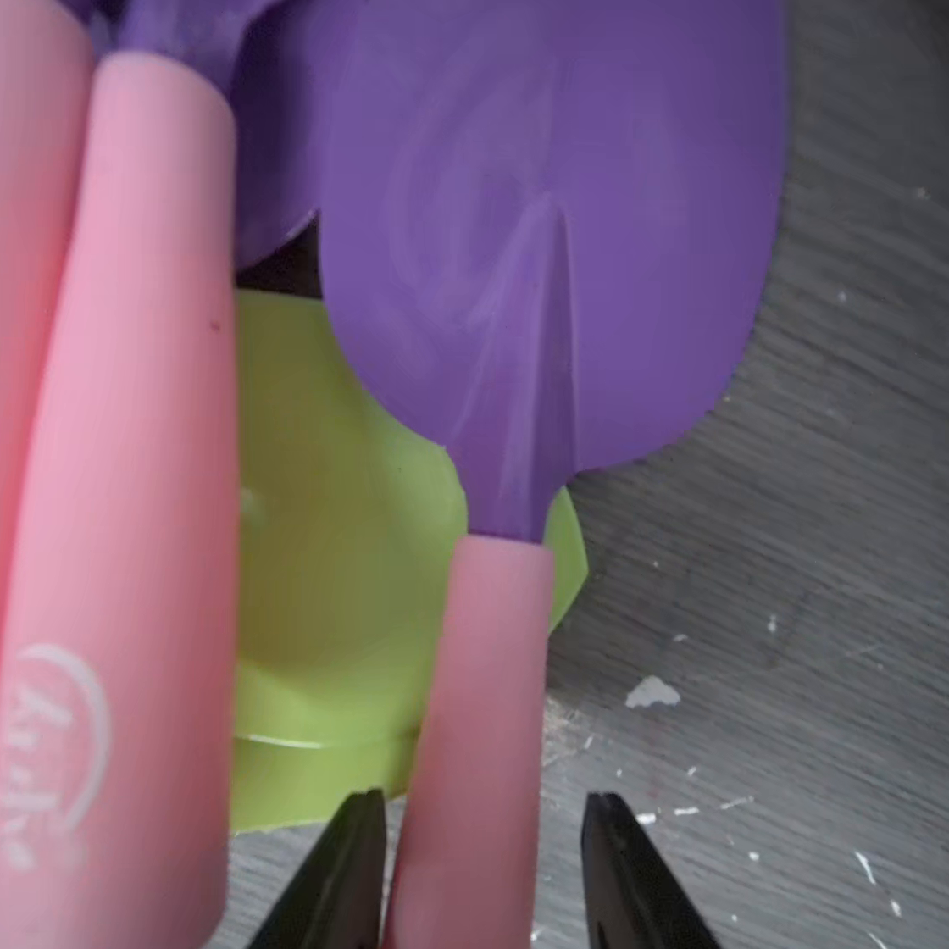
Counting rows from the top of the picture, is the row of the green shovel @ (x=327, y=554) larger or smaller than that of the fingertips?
smaller
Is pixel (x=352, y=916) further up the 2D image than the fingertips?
no
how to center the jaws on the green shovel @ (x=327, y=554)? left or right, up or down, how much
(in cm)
left: 3.0 and up: 3.6
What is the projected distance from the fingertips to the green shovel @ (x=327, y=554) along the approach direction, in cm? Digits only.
2.0
